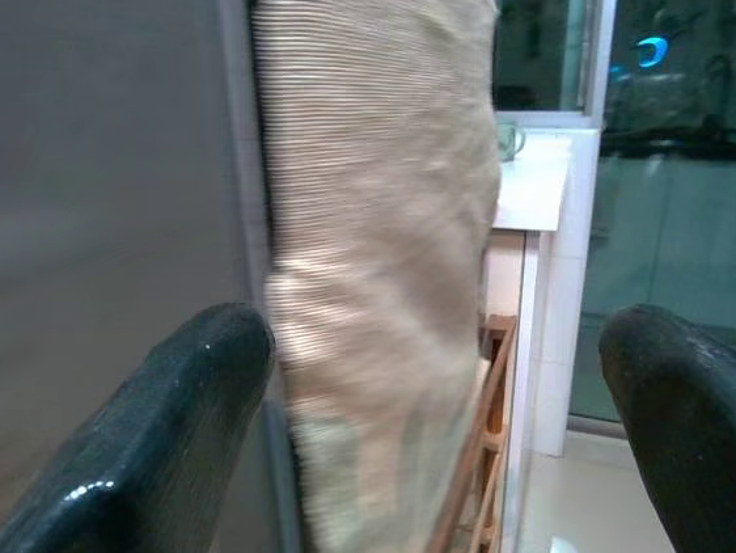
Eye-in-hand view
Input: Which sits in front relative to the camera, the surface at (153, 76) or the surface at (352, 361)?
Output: That would be the surface at (153, 76).
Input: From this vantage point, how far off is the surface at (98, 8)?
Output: 18.2 centimetres from the camera.
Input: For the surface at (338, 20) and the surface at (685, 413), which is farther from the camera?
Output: The surface at (338, 20) is the more distant one.
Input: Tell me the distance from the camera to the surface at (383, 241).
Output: Around 27.5 centimetres.
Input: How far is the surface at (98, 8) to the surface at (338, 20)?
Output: It's about 8.9 centimetres.
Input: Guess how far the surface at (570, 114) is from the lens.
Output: 101.5 centimetres.
